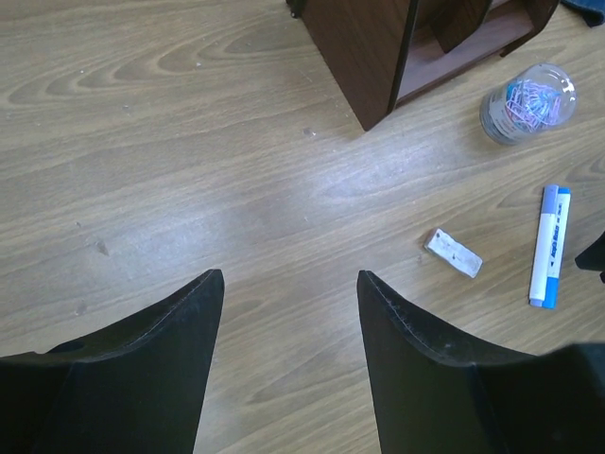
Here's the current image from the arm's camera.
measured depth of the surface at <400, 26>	23.4 centimeters
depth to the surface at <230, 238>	30.5 centimeters
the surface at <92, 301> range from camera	27.8 centimeters
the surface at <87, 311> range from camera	27.7 centimeters
